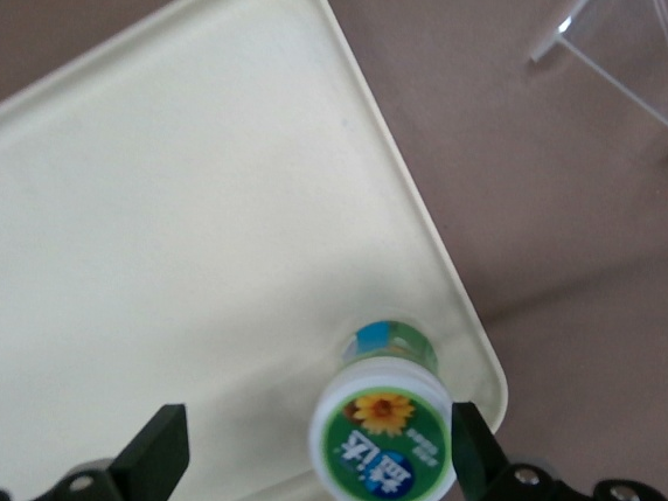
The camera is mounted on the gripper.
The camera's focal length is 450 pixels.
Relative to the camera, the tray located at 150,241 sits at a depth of 10 in.
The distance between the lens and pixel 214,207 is 9 in.
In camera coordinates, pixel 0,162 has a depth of 10 in.
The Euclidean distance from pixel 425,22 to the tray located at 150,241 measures 7 in.
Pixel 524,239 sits 9 in from the camera.
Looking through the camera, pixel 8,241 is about 10 in away.
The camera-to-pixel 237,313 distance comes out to 10 in.
